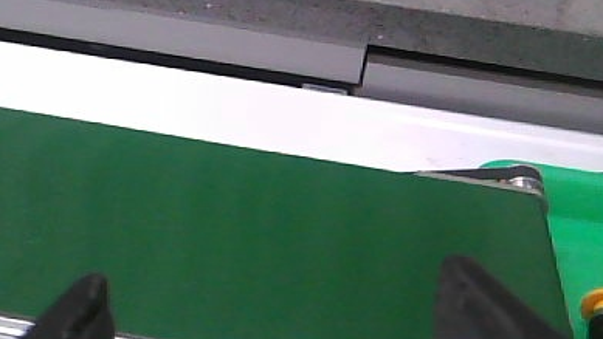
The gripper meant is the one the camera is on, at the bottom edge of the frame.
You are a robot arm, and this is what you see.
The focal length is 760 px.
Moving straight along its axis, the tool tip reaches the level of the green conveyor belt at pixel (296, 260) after twenty-five centimetres.
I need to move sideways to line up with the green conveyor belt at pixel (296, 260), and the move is one centimetre to the right.
